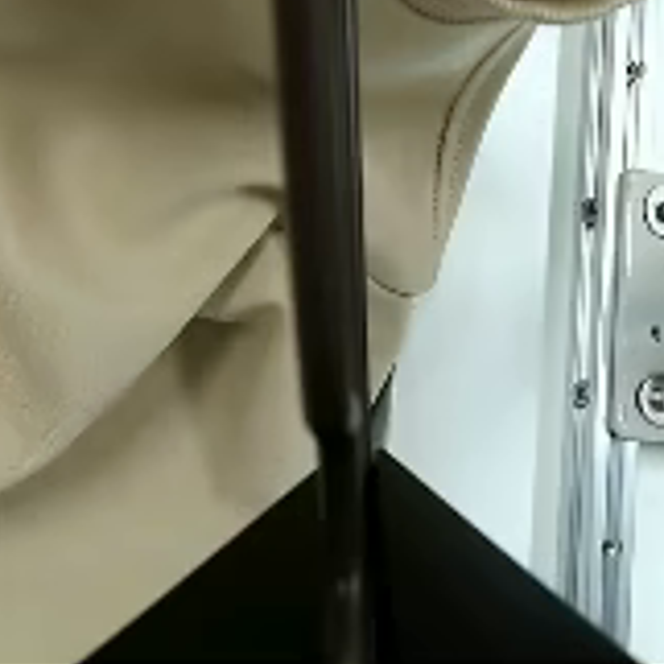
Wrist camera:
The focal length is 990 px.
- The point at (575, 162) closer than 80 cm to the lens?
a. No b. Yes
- b.
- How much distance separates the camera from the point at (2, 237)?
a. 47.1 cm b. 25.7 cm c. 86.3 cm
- b.
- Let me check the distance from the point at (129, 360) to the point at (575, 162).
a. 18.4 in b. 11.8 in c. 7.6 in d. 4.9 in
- c.
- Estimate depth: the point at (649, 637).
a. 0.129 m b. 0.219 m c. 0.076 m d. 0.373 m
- d.
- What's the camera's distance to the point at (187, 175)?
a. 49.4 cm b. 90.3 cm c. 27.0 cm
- c.
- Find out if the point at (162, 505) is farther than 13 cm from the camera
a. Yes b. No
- a.
